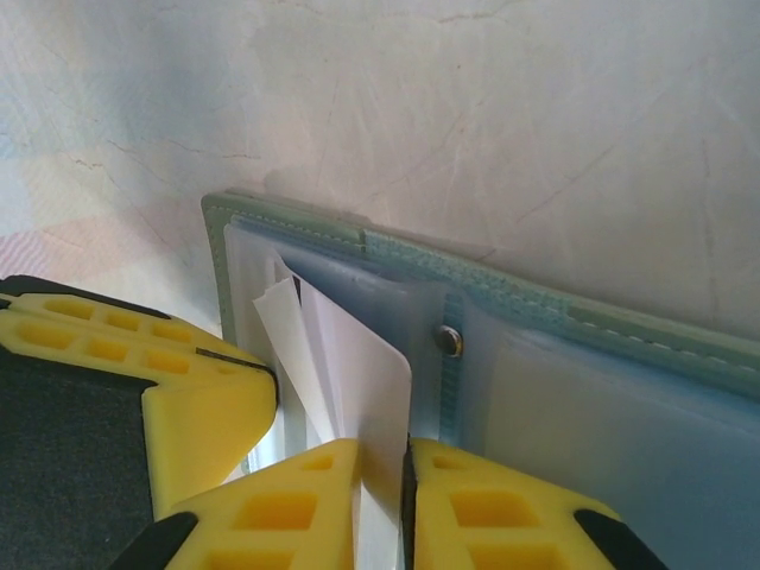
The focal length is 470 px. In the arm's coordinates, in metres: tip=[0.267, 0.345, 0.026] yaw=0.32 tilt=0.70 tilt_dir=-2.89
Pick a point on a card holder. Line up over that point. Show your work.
Card holder: at (629, 409)
Going straight down, the gripper lands at: (381, 462)
Error right in the picture ≈ 0.038 m
Error up in the picture ≈ 0.025 m
Picture right, in the arm's axes = (cos(yaw), sin(yaw)) = (cos(0.32), sin(0.32)) = (0.949, 0.315)
Picture up, in the arm's axes = (-sin(yaw), cos(yaw)) = (-0.315, 0.949)
Move = error right × picture right + error up × picture up = 0.038 × (0.949, 0.315) + 0.025 × (-0.315, 0.949) = (0.028, 0.036) m
New position = tip + move = (0.267, 0.345) + (0.028, 0.036) = (0.295, 0.381) m
Distance to move = √(0.028² + 0.036²) = 0.046 m
Lined up before the move (within 0.02 m)? 0.046 ≥ 0.02, so no
